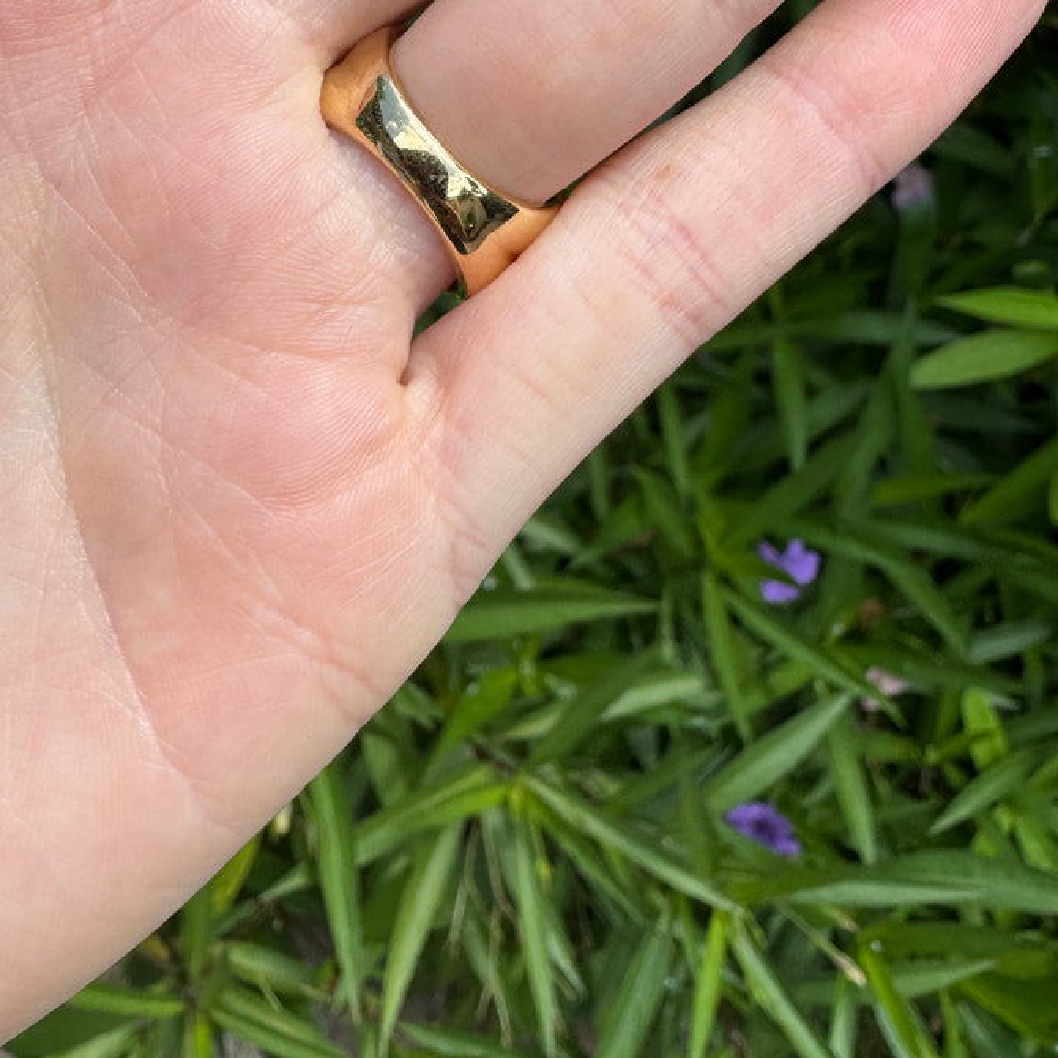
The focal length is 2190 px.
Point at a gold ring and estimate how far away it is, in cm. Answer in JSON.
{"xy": [428, 164], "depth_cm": 16.4}
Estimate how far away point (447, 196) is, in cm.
16.4
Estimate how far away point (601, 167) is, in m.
0.166
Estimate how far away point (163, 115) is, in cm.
16.6
